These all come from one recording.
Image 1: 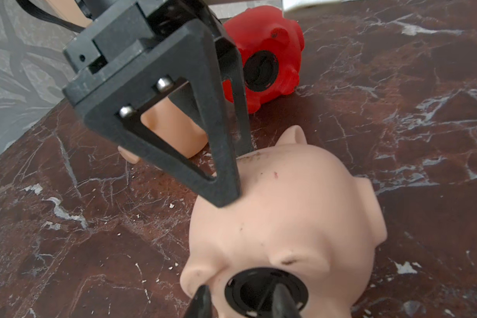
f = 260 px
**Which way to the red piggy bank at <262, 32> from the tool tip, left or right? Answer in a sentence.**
Pretty sure it's right.

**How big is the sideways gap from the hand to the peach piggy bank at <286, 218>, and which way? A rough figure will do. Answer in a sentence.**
It's 2 centimetres right.

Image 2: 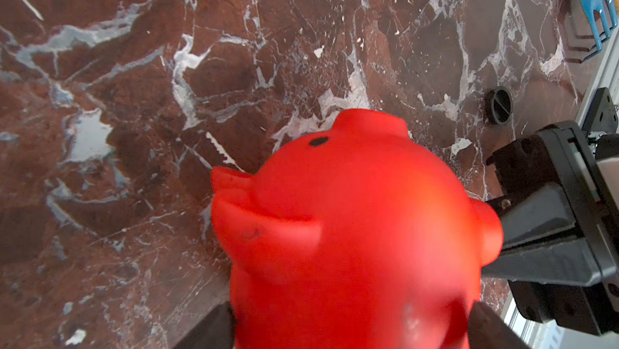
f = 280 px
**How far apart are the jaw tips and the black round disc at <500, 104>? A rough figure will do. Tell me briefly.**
24 centimetres away.

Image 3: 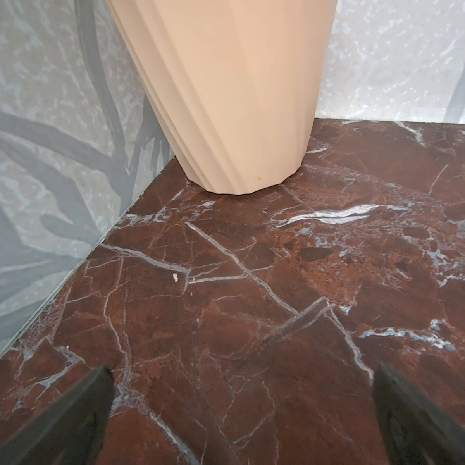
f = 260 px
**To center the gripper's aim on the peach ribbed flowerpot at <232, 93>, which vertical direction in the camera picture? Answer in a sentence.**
Move up in the image.

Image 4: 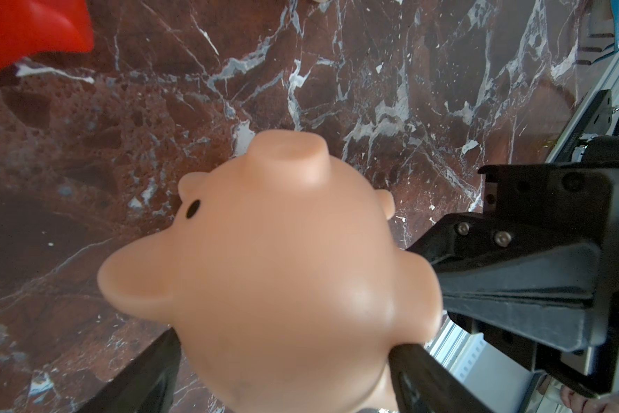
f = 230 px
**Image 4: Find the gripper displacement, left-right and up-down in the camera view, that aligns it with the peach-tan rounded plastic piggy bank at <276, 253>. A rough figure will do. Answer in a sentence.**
Correction is 0 centimetres left and 5 centimetres up.

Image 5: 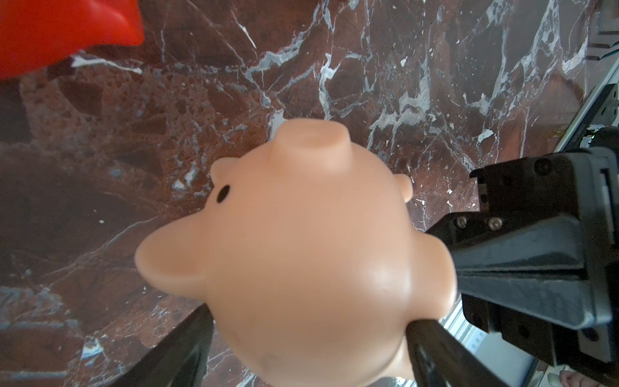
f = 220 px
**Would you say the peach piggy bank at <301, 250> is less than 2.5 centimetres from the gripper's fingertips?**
nope

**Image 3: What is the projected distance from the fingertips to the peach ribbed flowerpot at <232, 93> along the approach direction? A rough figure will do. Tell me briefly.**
16 centimetres or so.

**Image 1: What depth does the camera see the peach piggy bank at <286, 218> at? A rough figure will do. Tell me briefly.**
12 centimetres, roughly.

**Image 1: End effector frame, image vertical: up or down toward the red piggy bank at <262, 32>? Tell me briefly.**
Up, in the camera frame.

